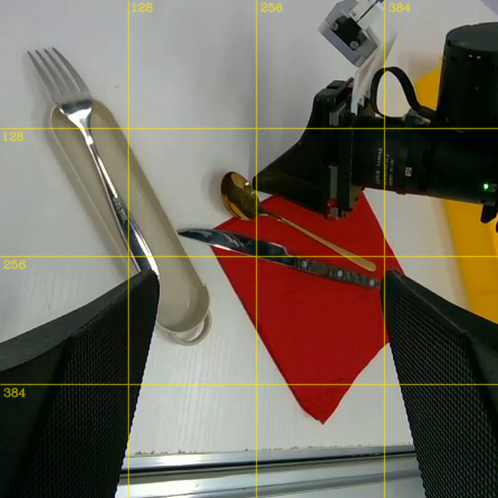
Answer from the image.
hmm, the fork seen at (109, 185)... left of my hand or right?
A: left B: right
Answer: A: left
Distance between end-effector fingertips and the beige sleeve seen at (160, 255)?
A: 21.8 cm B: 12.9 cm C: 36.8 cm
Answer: A: 21.8 cm
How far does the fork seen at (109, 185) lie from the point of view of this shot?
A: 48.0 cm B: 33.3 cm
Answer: B: 33.3 cm
